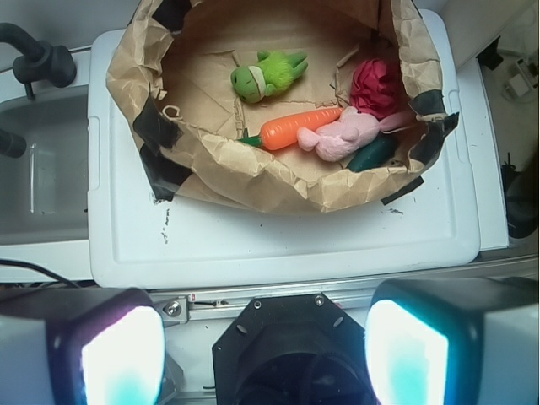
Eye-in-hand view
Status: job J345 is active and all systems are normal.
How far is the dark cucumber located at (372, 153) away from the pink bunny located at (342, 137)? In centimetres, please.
Around 3.8 cm.
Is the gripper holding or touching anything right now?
No, the gripper isn't holding anything.
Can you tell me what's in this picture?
An open brown paper bag holding several colourful toys sits on a white surface beside a grey sink, with parts of a gripper at the bottom of the view.
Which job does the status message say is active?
The active job is J345.
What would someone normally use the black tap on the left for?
Running water into the sink
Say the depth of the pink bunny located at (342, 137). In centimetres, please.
About 29.7 cm from the camera.
